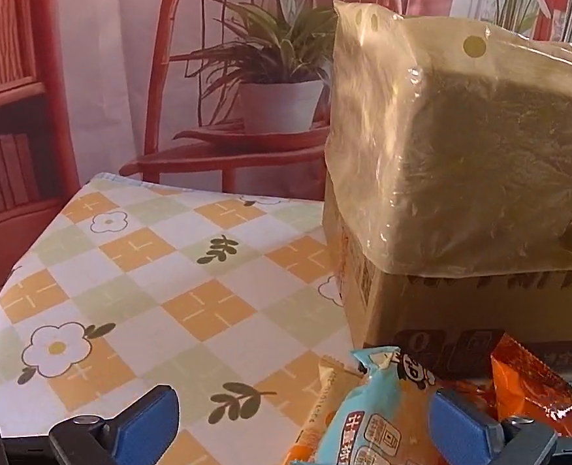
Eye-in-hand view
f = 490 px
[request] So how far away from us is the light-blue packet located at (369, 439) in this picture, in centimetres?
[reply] 20.7
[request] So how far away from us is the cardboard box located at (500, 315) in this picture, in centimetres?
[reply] 29.2
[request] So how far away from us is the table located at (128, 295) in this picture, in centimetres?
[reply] 38.6
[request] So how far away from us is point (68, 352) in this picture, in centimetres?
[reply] 32.9
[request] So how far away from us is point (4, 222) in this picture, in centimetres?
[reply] 58.5
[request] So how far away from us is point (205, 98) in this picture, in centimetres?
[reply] 66.7
